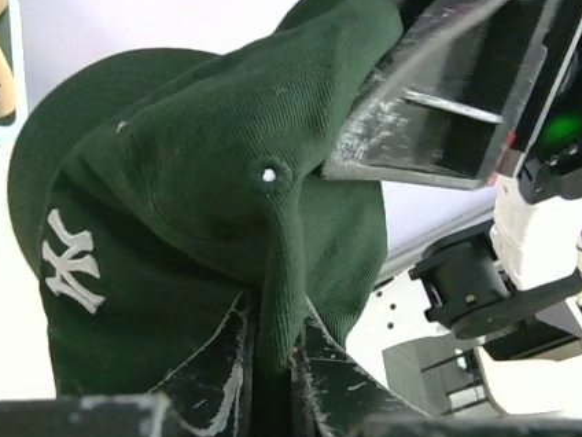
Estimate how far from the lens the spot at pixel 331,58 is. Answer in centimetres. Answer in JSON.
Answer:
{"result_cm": 12.6}
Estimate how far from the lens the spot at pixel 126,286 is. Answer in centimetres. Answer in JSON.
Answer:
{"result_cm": 14.8}
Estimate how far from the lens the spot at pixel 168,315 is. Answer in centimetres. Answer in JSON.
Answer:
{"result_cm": 14.7}
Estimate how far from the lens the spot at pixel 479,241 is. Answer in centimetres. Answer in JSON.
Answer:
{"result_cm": 52.7}
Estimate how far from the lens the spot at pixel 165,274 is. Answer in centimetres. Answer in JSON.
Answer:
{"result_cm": 14.5}
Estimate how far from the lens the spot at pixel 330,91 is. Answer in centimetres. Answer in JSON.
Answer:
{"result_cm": 12.3}
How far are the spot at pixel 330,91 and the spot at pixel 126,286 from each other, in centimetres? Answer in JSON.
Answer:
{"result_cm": 7.7}
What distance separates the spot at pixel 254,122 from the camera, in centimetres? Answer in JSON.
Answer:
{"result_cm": 11.6}
